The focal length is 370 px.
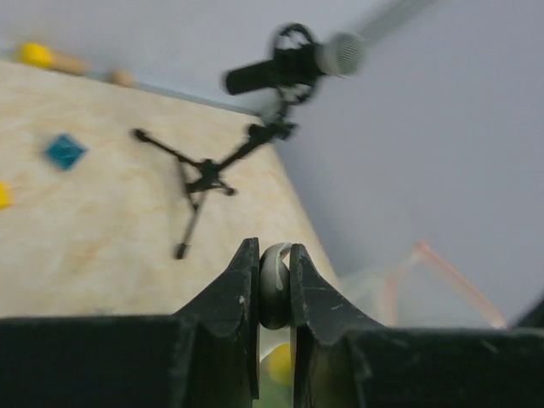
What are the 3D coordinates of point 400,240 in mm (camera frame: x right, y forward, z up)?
(288, 818, -83)

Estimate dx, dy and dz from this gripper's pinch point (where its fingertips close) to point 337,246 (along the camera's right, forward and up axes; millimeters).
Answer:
(157, 744, -83)

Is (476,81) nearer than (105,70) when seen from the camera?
No

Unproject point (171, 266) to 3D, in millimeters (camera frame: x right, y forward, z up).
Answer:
(-130, 475, -81)

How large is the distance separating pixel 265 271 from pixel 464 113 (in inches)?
29.83

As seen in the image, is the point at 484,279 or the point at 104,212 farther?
the point at 484,279

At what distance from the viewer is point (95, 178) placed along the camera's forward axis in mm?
447

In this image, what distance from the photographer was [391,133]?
807mm

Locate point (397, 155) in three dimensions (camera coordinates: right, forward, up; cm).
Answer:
(27.6, 80.4, 10.7)

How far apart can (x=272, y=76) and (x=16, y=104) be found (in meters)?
0.297

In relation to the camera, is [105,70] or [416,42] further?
[416,42]

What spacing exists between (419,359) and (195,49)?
2.194 ft

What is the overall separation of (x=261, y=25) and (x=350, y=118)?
310 millimetres

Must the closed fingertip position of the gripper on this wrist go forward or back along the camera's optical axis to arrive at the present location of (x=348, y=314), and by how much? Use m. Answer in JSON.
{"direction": "back", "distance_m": 0.071}

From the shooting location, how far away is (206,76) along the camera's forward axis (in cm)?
70.5

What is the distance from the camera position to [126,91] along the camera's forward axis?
0.565 metres

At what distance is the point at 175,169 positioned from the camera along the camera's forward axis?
0.571 metres

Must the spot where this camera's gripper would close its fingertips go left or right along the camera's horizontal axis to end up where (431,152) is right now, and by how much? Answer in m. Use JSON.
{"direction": "right", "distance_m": 0.335}

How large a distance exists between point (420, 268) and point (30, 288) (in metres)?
0.721

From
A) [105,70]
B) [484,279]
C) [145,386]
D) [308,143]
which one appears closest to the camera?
[145,386]

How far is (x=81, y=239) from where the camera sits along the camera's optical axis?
0.397 metres

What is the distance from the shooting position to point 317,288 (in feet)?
0.310

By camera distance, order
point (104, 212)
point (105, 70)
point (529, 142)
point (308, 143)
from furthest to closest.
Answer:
point (308, 143), point (529, 142), point (105, 70), point (104, 212)

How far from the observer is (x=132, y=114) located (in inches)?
21.67

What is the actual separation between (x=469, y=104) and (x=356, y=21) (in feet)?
0.958

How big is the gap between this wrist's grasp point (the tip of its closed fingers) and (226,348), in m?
0.099

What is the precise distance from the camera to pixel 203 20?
56.9 cm
